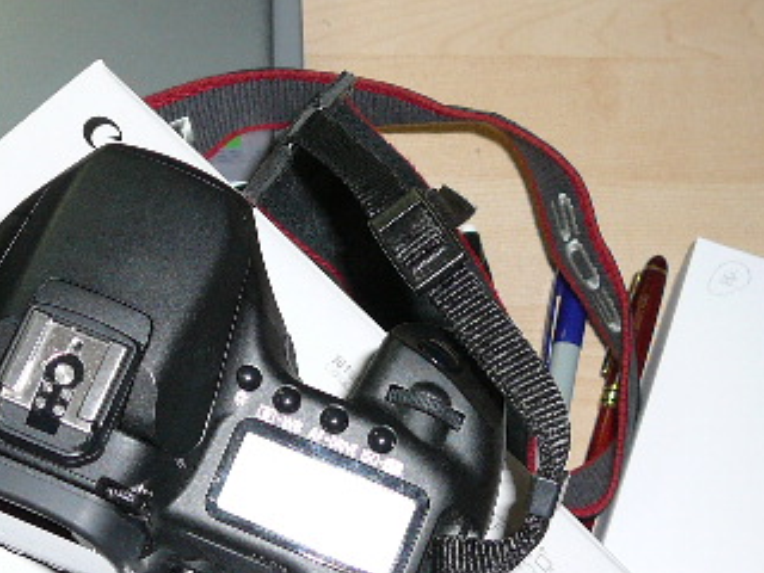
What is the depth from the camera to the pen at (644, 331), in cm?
55.5
